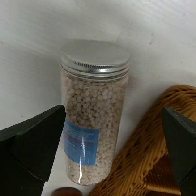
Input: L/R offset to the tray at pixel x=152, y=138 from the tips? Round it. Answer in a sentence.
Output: The arm's lateral step to align the jaws with the tray at pixel x=152, y=138 is 4 cm right.
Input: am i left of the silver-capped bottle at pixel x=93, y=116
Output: No
